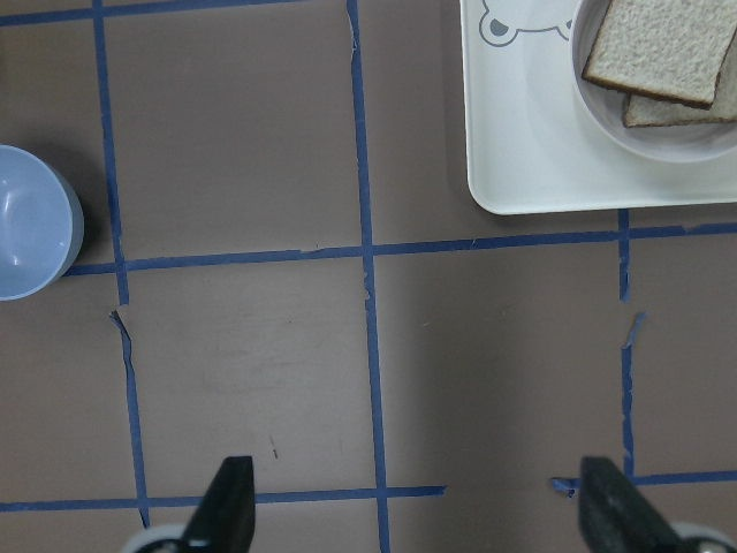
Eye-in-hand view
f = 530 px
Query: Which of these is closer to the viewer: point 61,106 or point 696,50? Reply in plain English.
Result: In this photo, of point 61,106 and point 696,50, the one closer to the camera is point 696,50.
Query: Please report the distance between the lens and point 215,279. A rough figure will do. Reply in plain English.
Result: The z-distance from the camera to point 215,279 is 52 centimeters.
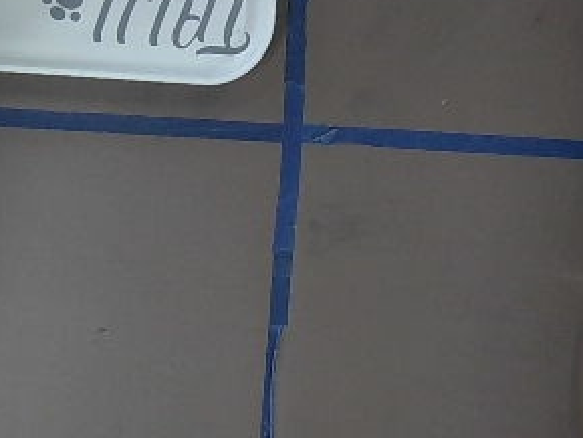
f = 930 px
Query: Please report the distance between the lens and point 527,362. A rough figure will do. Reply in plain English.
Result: The z-distance from the camera to point 527,362 is 51 centimeters.
